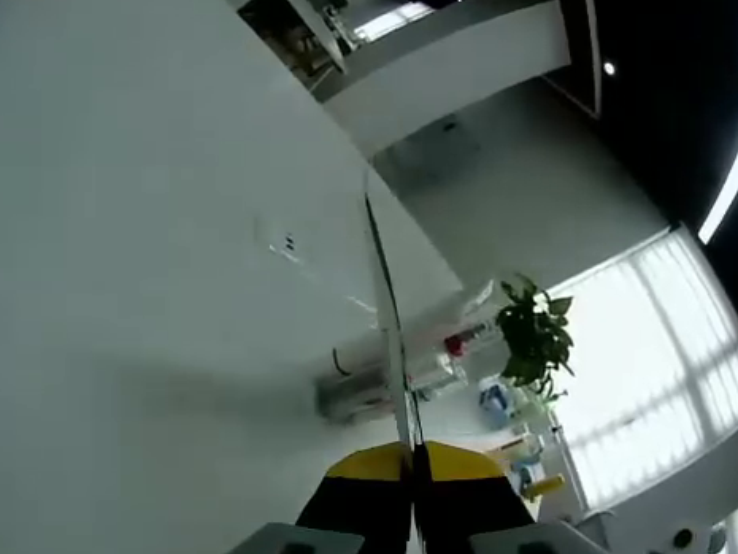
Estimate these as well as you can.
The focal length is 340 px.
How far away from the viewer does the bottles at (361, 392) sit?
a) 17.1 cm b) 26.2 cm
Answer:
b
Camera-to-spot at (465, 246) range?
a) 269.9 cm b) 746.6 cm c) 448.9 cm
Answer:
a
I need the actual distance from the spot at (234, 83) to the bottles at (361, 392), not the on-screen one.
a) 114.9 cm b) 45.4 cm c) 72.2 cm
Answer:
b
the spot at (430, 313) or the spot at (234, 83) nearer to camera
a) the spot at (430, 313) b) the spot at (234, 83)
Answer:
a
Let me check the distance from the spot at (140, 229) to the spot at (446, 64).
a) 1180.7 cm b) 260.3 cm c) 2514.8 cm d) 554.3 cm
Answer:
b
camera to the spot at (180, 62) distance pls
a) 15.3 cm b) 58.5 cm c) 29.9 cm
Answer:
c
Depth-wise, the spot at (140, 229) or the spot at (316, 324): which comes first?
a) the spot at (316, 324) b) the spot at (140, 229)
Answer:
b
